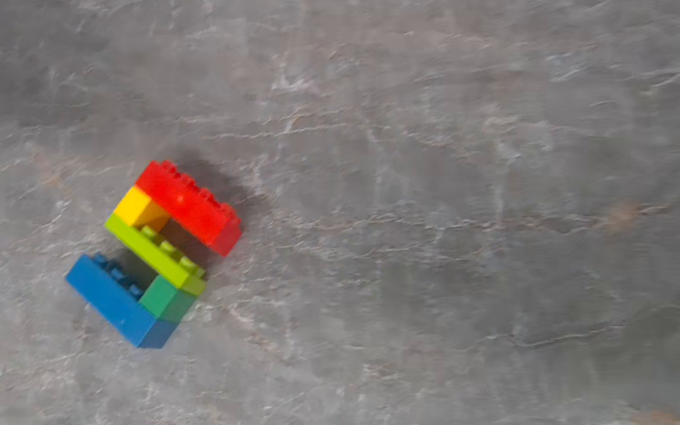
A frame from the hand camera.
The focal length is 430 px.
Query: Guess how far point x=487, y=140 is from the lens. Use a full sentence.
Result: In this image, the depth of point x=487, y=140 is roughly 287 mm.
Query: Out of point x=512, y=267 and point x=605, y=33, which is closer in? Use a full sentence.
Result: Weighing point x=512, y=267 against point x=605, y=33 for camera distance, the nearer is point x=512, y=267.
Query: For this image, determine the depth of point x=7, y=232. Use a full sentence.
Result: The estimated depth of point x=7, y=232 from the camera is 283 mm.
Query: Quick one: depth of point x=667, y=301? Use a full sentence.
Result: Point x=667, y=301 lies at roughly 256 mm from the camera.
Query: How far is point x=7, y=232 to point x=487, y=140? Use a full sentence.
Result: In the real scene, point x=7, y=232 and point x=487, y=140 are separated by 331 mm, point to point.
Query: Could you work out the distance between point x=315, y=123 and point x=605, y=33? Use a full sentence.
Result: Between point x=315, y=123 and point x=605, y=33, the distance is 179 mm.
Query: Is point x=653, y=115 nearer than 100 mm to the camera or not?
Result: No
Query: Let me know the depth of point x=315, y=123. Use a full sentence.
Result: The camera sees point x=315, y=123 at a depth of 297 mm.
